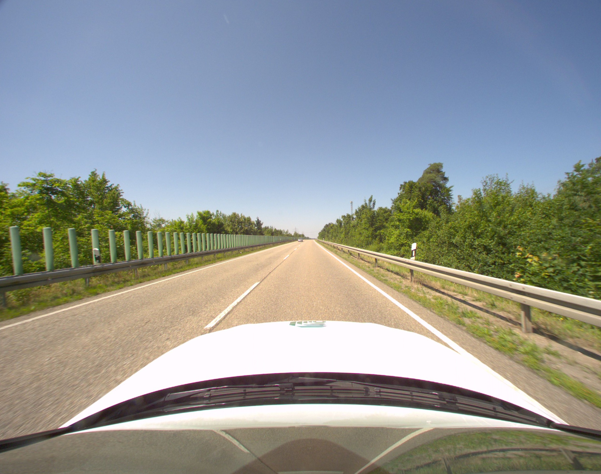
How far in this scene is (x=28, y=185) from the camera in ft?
35.8

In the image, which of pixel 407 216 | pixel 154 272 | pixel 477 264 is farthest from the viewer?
pixel 407 216

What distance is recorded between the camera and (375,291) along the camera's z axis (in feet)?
20.7

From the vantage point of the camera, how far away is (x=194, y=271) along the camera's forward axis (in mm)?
10641

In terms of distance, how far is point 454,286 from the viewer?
23.4 feet

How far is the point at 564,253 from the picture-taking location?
645cm

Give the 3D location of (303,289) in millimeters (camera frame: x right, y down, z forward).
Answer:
(-24, 1560, 6566)

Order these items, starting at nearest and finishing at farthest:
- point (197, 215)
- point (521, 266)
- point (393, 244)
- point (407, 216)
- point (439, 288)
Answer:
point (439, 288) → point (521, 266) → point (407, 216) → point (393, 244) → point (197, 215)

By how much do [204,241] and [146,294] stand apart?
32.4 ft

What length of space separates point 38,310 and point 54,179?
10.7 m

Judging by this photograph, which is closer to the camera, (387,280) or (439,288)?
(439,288)

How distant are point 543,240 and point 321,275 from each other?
7.80 metres

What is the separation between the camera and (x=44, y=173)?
11.4 meters

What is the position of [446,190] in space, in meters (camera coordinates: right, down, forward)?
(32.45, -10.28, 51.35)

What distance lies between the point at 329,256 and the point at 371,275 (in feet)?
29.4

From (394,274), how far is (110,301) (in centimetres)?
942

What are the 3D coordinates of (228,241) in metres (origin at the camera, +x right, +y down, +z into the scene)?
(-6.84, 0.51, 20.34)

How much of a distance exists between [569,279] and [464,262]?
365cm

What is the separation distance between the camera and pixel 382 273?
9.19 m

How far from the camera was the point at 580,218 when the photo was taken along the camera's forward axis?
662cm

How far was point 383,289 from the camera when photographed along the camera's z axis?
21.1ft

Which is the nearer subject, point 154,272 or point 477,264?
point 477,264

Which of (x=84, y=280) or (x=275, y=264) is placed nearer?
(x=84, y=280)
